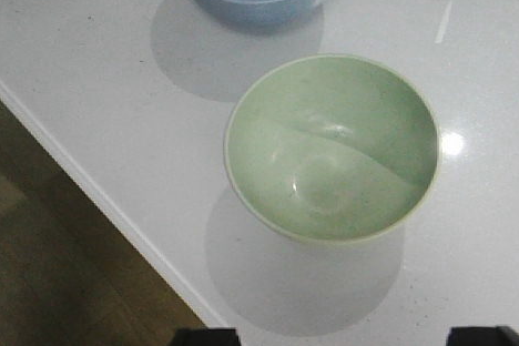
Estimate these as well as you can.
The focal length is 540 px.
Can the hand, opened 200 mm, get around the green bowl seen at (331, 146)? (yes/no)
yes
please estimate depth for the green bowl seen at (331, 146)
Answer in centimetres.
38.1
